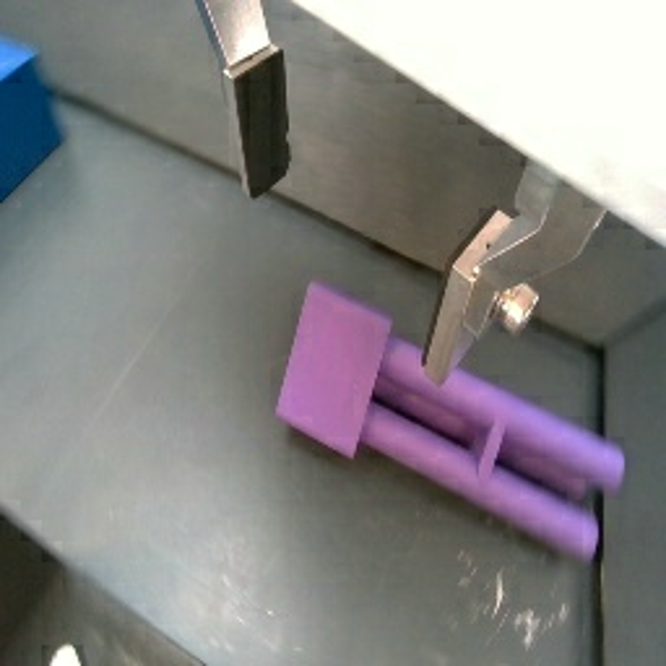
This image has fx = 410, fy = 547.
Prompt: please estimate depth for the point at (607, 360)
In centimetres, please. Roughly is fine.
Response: 24 centimetres

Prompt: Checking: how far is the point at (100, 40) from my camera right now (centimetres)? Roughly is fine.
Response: 32 centimetres

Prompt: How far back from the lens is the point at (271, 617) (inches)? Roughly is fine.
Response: 7 inches

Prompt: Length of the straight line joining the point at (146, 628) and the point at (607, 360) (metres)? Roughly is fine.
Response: 0.26 metres

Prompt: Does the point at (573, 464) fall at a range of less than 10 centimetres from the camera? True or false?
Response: false

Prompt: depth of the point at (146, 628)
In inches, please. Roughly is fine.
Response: 6 inches

